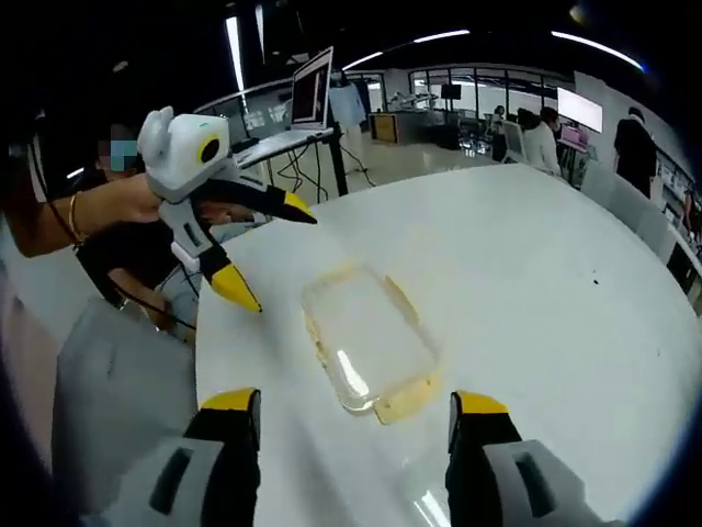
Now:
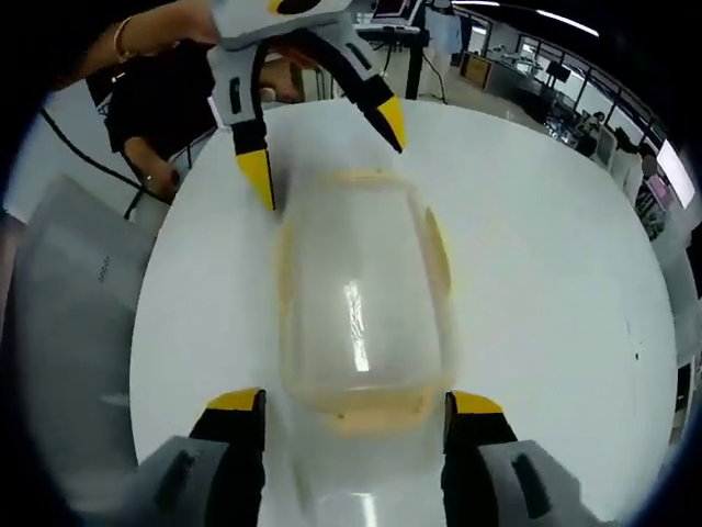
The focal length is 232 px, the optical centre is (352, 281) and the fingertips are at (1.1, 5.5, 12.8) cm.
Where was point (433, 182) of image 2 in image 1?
[384, 254]
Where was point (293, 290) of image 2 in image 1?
[327, 350]
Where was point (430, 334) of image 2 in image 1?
[416, 343]
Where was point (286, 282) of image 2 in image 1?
[318, 348]
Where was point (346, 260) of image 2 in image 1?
[348, 324]
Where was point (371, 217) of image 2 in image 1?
[352, 294]
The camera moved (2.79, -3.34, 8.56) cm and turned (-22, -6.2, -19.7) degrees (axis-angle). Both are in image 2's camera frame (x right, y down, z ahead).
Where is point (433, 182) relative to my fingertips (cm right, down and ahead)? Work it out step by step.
Match in image 1: (384, 254)
Lens distortion: too large to triangulate
Depth by eye ≈ 20.5 cm
Right of the camera ≈ 8.1 cm
Down from the camera ≈ -9.8 cm
From the fingertips = (right, down, depth) − fingertips = (8.1, -9.8, 20.5) − (1.1, 5.5, 12.8) = (7.0, -15.3, 7.7) cm
Between the fingers? no
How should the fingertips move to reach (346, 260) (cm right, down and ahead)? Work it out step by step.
Match in image 1: (348, 324)
Lens distortion: small
Corrected for the turn = (348, 324) rotated by (22, 6.2, 19.7) degrees = (374, 236)
Shift in x = 374 − 346 = 28 px
Pixels from centre = 374 − 352 = 22 px
Depth = (focal length × move right − pixels from centre × move ahead) / shift = (232 × 2.79 − 22 × 8.56) / 28 = (647.28 − 188.32) / 28 = 458.96 / 28 = 16.4 cm
Right of the camera = (x − centre x) × depth / focal length = (346 − 352) × 16.4 / 232 = -0.4 cm
Down from the camera = (y − centre y) × depth / focal length = (260 − 281) × 16.4 / 232 = -1.5 cm
From the fingertips = (right, down, depth) − fingertips = (-0.4, -1.5, 16.4) − (1.1, 5.5, 12.8) = (-1.5, -7.0, 3.6) cm
Between the fingers? no
